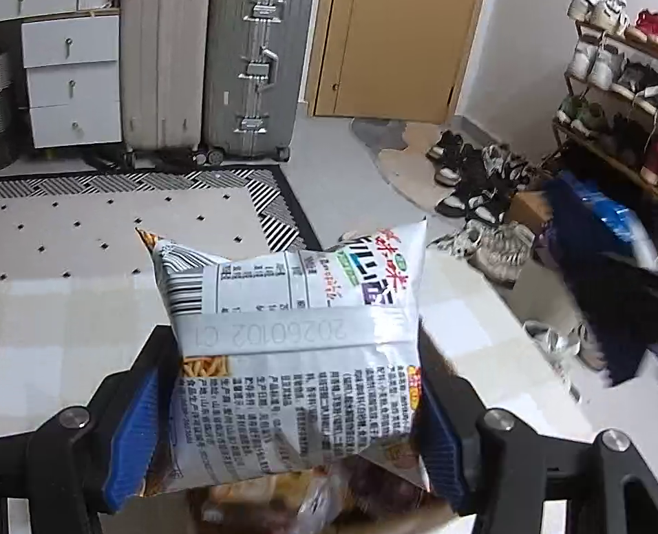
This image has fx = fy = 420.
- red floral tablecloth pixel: not in frame
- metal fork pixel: no metal fork in view
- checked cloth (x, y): column 25, row 337
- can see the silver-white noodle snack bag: yes
